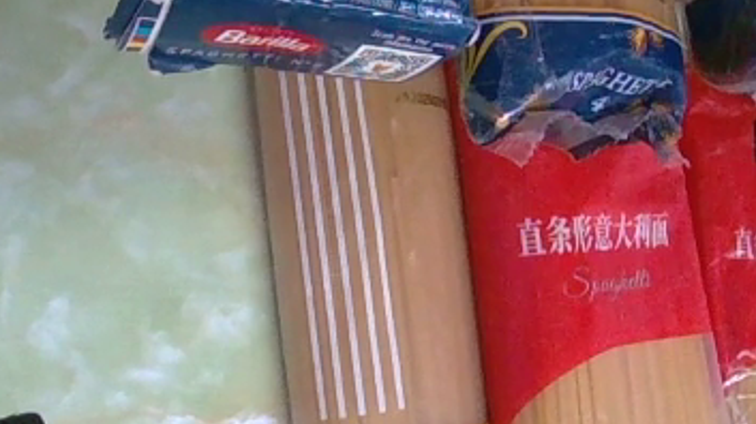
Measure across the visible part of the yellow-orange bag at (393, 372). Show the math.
Real size ≈ 5.8 cm
Edge pixels: (288, 385), (478, 362)
Size in the image = sqrt((478 - 288)^2 + (385 - 362)^2) = 191 px
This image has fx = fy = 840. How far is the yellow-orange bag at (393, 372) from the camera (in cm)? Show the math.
Distance = focal length * real size / size in the image = 840 * 5.8 / 191 = 25.5 cm
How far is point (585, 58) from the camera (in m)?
0.210
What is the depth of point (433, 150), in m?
0.265
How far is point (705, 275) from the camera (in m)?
0.304
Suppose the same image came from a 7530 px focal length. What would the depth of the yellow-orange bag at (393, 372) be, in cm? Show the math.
Distance = focal length * real size / size in the image = 7530 * 5.8 / 191 = 228.7 cm
